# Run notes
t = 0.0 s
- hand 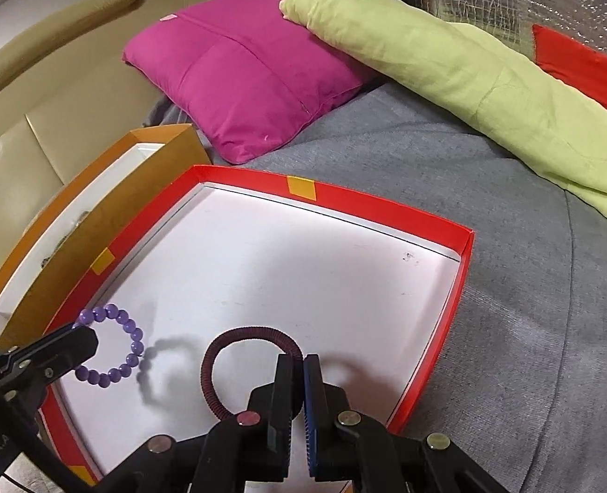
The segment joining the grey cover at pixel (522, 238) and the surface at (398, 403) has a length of 17.7 centimeters.
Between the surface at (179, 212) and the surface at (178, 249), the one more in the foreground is the surface at (178, 249).
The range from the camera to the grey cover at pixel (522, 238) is 19.0 centimeters.
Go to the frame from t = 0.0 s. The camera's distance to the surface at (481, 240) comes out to 19.4 centimeters.
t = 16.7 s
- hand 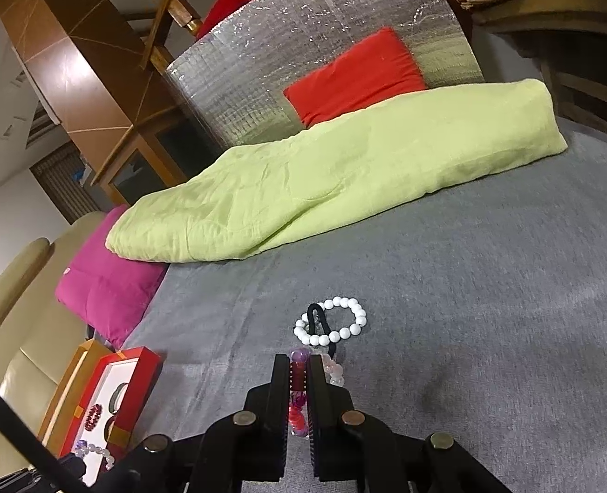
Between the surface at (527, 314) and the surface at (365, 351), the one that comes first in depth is the surface at (527, 314).
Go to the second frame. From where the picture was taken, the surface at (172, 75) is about 89.2 centimeters away.
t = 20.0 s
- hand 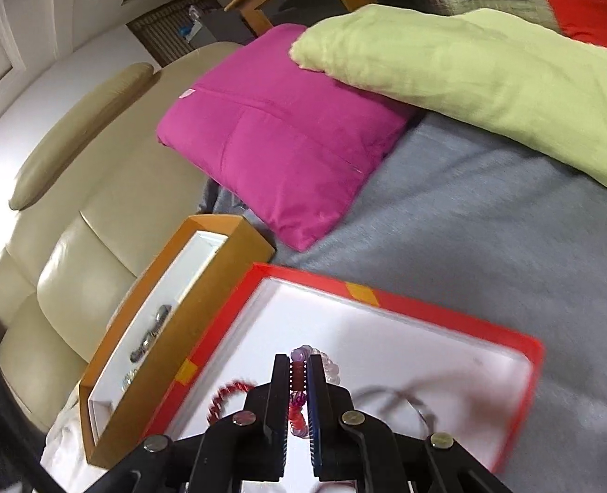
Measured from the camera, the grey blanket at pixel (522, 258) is 17.4 centimeters away.
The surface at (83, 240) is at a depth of 43.7 centimeters.
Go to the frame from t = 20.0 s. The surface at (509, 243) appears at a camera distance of 18.9 centimeters.
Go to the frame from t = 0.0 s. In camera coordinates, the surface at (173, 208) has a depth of 27.1 centimeters.
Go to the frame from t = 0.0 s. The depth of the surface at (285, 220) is 22.3 centimeters.
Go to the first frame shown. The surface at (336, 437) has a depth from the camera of 6.9 centimeters.
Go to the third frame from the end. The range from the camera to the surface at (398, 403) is 12.0 centimeters.
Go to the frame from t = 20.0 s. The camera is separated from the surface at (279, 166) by 32.5 centimeters.
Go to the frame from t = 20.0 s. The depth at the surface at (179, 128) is 40.9 centimeters.
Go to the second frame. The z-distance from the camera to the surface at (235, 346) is 31.3 centimeters.
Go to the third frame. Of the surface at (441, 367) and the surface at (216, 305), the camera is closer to the surface at (441, 367).
